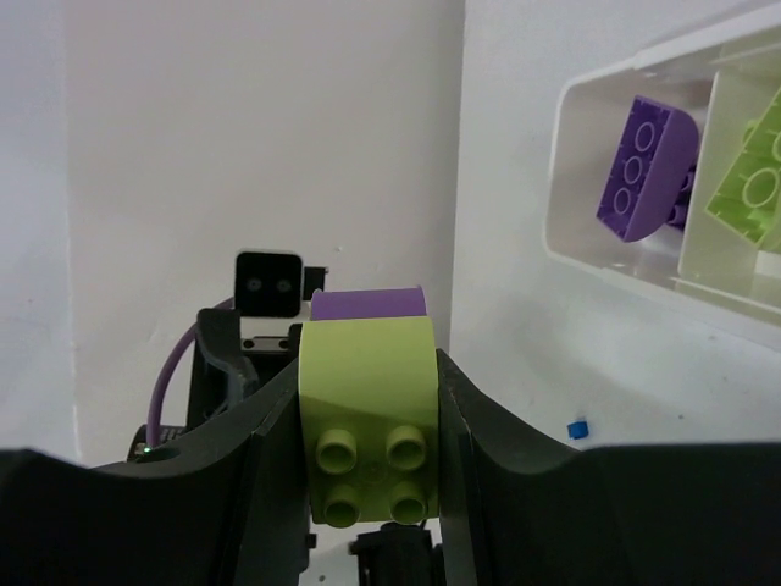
Before I go further, how long is the purple brick near <657, 147>? Round it. Say it as you would aloud.
=> six centimetres
Find the true width of the purple brick near <657, 147>. Round it. Say it as you would aloud.
=> three centimetres
Along the viewing direction, how far away is the tiny blue brick near <579, 427>? Round it. Say it as you would aloud.
=> thirty-four centimetres
For the log: distance between the tiny blue brick near <579, 427> and the purple brick near <657, 147>? Round it. Say it as you would aloud.
=> twenty-one centimetres
Find the distance between the purple brick near <657, 147> and the camera. Round it. Say it as you would aloud.
=> twenty-one centimetres
